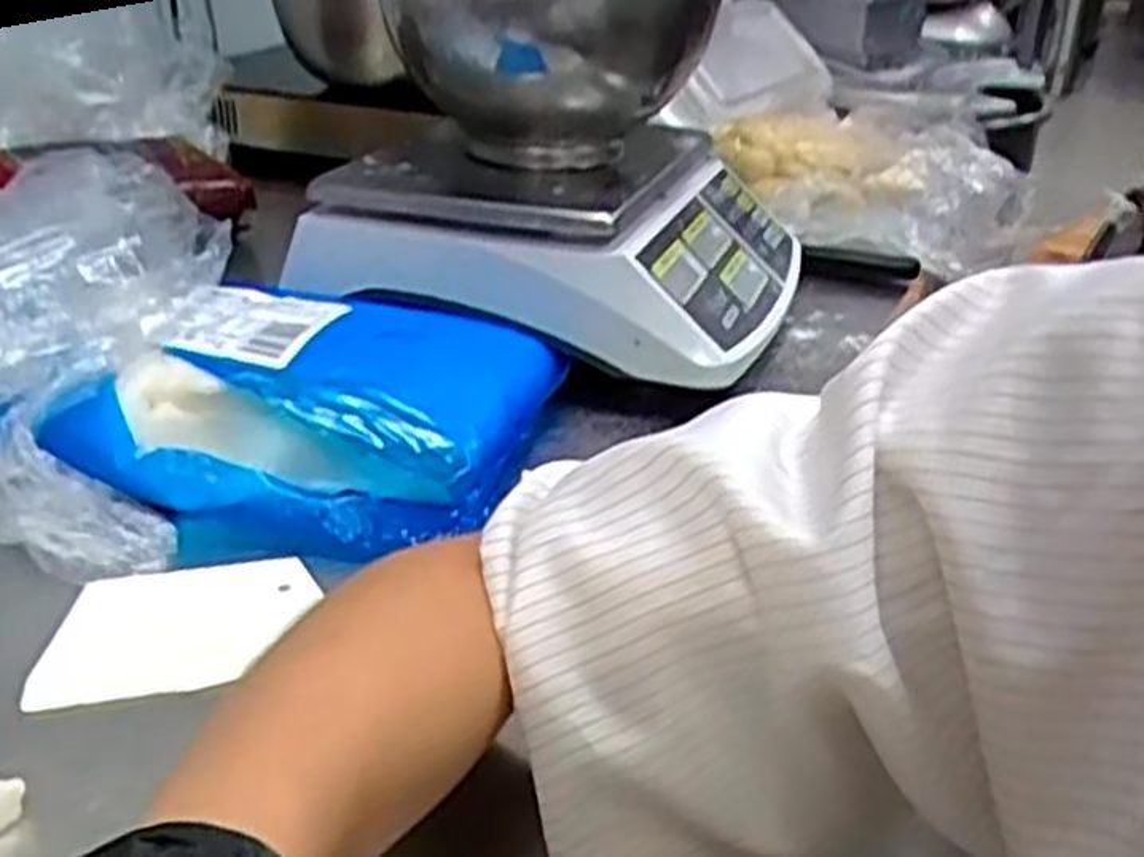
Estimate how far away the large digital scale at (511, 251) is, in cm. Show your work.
Edges: (309, 182), (787, 309)
Physical size ~ 33.1 cm
Size in the image = sqrt((787 - 309)**2 + (309 - 182)**2) = 495 px
Focal length ~ 1170 px
Distance = focal length * physical size / size in the image = 1170 * 33.1 / 495 = 78.2 cm
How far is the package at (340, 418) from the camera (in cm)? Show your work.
Edges: (80, 472), (560, 353)
Physical size ~ 26.4 cm
Size in the image = sqrt((560 - 80)**2 + (472 - 353)**2) = 495 px
Distance = focal length * physical size / size in the image = 1170 * 26.4 / 495 = 62.4 cm
